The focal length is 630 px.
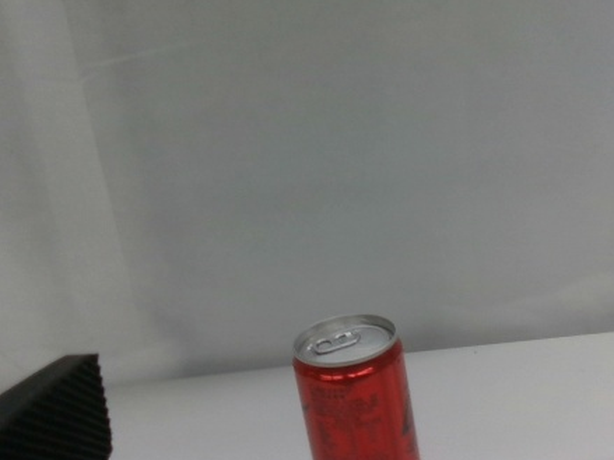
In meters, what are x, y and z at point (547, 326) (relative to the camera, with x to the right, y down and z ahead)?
(0.233, 0.094, 0.604)

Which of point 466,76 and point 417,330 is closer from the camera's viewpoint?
point 466,76

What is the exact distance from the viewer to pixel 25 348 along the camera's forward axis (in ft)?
2.168

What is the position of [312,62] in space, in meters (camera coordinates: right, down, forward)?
(0.005, -0.145, 0.547)

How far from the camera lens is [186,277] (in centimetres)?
62.1

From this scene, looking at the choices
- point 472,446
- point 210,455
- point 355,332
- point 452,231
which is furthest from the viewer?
point 452,231

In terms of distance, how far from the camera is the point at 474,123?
548mm

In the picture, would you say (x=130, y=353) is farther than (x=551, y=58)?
Yes

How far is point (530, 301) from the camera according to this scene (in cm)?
59.7

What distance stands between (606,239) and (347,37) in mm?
300

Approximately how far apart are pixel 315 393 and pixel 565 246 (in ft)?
1.225

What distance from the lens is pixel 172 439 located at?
21.29 inches

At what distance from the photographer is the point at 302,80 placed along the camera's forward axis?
0.553 metres

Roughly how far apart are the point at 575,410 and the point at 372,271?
0.710ft

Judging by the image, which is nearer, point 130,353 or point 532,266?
point 532,266

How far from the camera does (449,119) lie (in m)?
0.549

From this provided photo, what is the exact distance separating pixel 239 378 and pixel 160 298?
0.364ft

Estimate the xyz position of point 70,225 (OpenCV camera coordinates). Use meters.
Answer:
(-0.223, -0.004, 0.612)

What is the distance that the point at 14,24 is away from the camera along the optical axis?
558 mm

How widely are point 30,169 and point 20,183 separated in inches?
0.70

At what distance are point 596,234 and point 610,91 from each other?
0.129 meters

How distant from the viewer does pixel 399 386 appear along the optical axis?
0.298 meters

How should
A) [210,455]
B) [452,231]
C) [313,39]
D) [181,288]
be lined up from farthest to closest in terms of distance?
[181,288] → [452,231] → [313,39] → [210,455]
